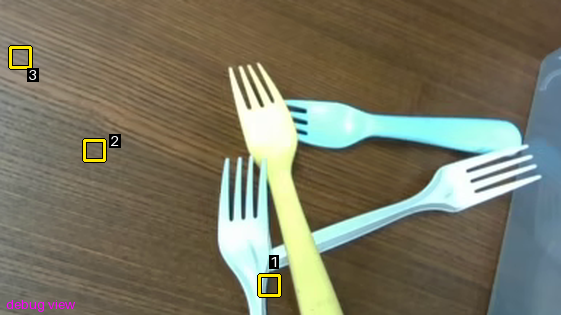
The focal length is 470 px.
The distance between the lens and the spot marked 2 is 0.22 m.
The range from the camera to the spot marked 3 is 0.22 m.
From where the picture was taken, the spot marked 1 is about 0.23 m away.
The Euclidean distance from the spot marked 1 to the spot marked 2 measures 0.11 m.
